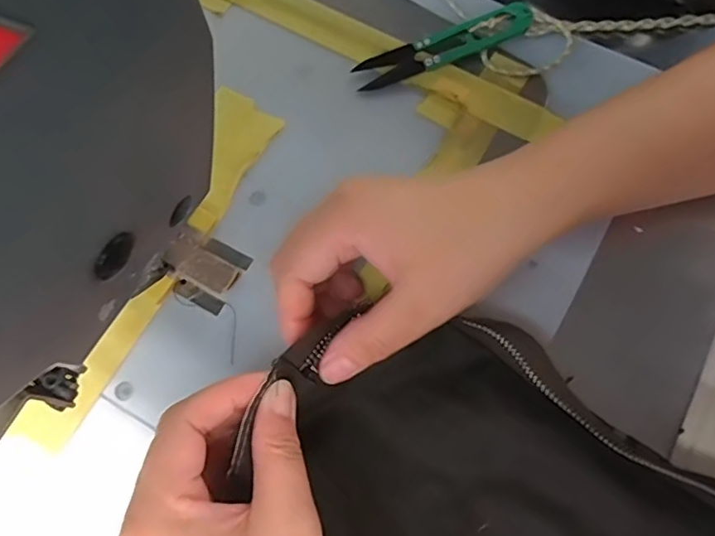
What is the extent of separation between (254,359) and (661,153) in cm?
21.2

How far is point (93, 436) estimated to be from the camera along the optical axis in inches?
10.25

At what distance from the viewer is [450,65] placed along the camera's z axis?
1.043 ft

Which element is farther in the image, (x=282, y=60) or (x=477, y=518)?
(x=282, y=60)

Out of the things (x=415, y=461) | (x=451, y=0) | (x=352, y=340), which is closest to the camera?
(x=352, y=340)

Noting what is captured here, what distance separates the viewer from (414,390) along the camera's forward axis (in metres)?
0.253

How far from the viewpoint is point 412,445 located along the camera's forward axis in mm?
248

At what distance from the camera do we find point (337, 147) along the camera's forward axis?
30.3cm

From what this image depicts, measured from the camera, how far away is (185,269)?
27.7cm

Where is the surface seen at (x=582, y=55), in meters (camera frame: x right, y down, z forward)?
(0.132, -0.125, 0.323)

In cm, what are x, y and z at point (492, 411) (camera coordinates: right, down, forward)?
(6.0, 6.4, 24.9)

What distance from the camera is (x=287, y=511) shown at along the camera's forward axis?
0.196 metres

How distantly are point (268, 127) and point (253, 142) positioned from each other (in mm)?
13

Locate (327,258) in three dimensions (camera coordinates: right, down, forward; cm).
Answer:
(-1.2, -0.4, 22.4)

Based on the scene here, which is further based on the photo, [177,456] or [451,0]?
[451,0]

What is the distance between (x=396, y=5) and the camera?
33.5cm

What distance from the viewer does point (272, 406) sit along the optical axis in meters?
0.219

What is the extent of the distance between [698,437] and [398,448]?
14.6 cm

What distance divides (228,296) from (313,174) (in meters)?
0.080

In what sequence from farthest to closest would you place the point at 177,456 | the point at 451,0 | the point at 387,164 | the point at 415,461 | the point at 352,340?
the point at 451,0
the point at 387,164
the point at 415,461
the point at 352,340
the point at 177,456

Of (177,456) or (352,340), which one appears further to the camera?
(352,340)

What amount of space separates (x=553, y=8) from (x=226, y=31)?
0.707 ft
